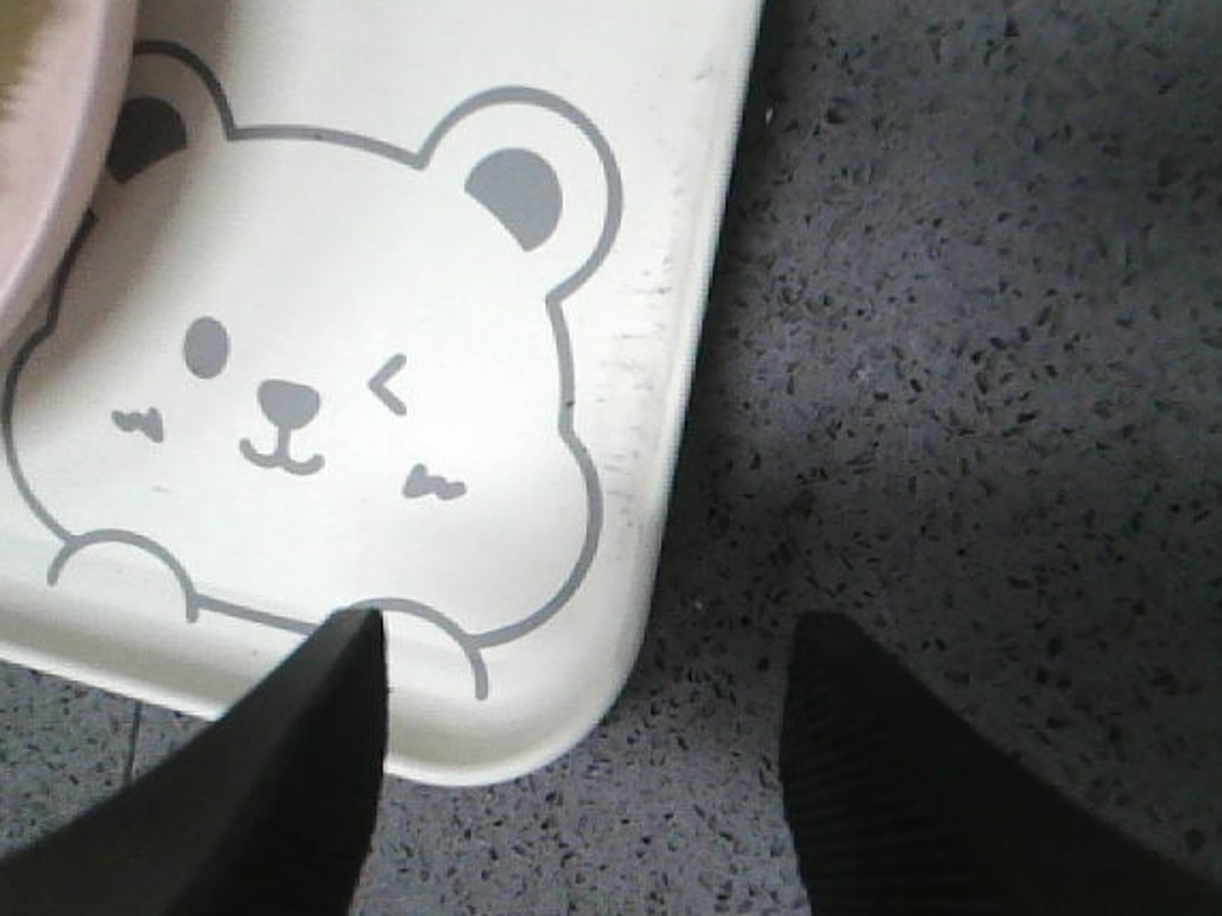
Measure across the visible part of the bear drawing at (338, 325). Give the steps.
True size ≈ 8.5 cm
Endpoints: (261, 620), (386, 144)
Apparent size = √((386 − 261)² + (620 − 144)²) = 492 px
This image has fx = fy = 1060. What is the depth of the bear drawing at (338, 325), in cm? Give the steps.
Depth = focal length × true size / apparent size = 1060 × 8.5 / 492 = 18.3 cm
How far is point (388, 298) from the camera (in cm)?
17.7
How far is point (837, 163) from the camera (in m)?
0.160
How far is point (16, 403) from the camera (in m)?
0.197
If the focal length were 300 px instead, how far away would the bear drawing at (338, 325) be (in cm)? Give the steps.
Depth = focal length × true size / apparent size = 300 × 8.5 / 492 = 5.2 cm
